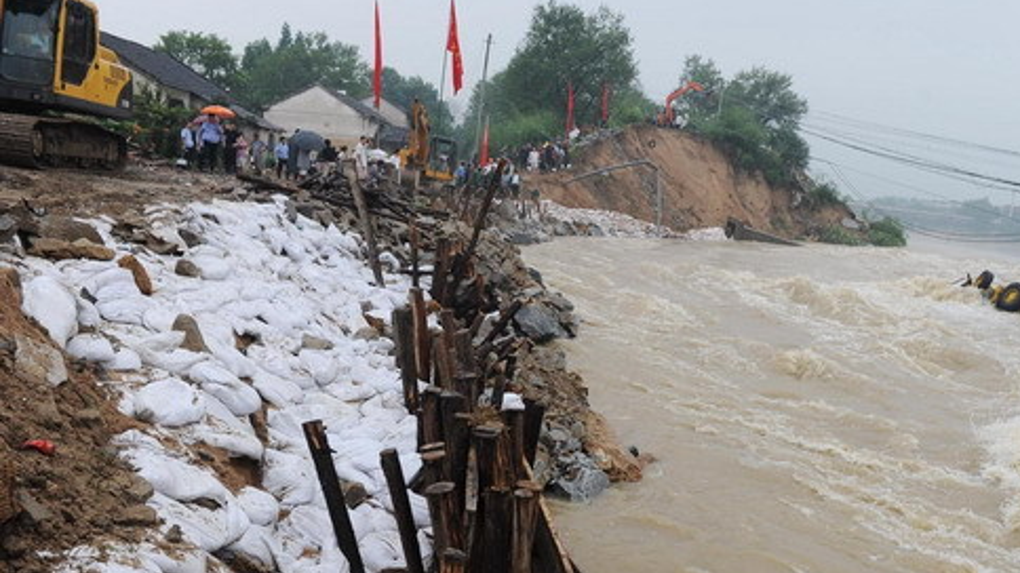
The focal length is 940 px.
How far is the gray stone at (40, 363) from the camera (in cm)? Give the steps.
Opposite edges: (13, 353), (68, 371)
Physical span ≈ 23.1 cm
Apparent span = √((68 - 13)² + (371 - 353)²) = 58 px
Distance = focal length × physical span / apparent span = 940 × 23.1 / 58 = 374.4 cm
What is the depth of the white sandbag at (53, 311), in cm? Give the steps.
Opposite edges: (23, 281), (76, 334)
Physical span ≈ 33.5 cm
Apparent span = √((76 - 23)² + (334 - 281)²) = 75 px
Distance = focal length × physical span / apparent span = 940 × 33.5 / 75 = 419.9 cm
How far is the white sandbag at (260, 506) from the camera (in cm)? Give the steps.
Opposite edges: (238, 505), (280, 505)
Physical span ≈ 17.6 cm
Apparent span = 280 - 238 = 42 px
Distance = focal length × physical span / apparent span = 940 × 17.6 / 42 = 393.9 cm
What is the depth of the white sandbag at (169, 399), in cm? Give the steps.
Opposite edges: (131, 402), (205, 402)
Physical span ≈ 32.6 cm
Apparent span = 205 - 131 = 74 px
Distance = focal length × physical span / apparent span = 940 × 32.6 / 74 = 414.1 cm
